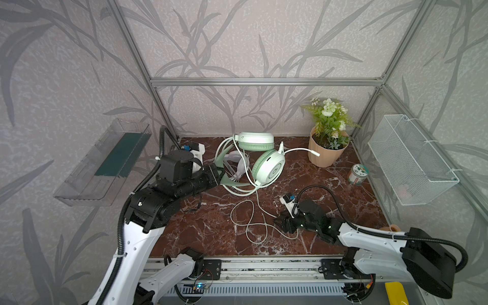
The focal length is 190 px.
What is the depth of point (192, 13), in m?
0.76
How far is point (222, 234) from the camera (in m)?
0.84
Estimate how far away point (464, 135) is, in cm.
61.7
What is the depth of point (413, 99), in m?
0.81
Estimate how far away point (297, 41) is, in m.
0.84
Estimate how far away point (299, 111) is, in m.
1.15
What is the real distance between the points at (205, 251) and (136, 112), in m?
0.72
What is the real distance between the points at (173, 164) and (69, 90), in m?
0.49
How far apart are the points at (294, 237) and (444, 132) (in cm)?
70.2
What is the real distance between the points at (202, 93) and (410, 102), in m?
1.01
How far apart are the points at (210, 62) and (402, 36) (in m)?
0.87
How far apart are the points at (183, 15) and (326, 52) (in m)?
0.64
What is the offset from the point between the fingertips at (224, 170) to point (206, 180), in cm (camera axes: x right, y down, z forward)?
-3.1, 1.8, -10.3
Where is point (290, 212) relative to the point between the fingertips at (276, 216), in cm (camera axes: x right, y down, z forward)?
4.5, -4.6, -8.9
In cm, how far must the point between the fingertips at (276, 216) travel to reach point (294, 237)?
13.0
